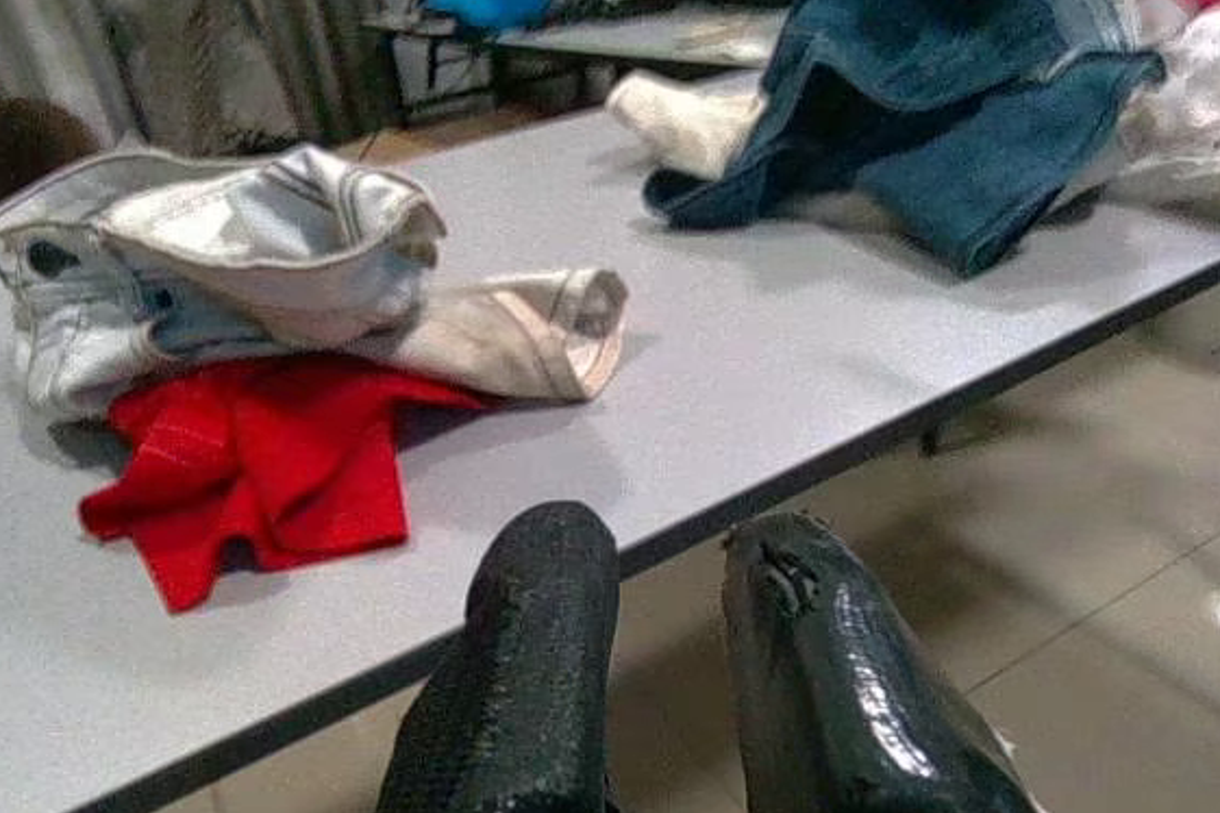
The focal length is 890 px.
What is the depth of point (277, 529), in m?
0.351
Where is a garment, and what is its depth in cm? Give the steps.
Pixel: (268, 455)
Endpoints: (83, 524), (474, 398)
Apparent span = √((474 - 83)² + (524 - 398)²) = 411 px
Real span ≈ 17.5 cm
Distance = focal length × real span / apparent span = 890 × 17.5 / 411 = 37.9 cm
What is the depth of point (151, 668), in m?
0.311
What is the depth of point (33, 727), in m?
0.295
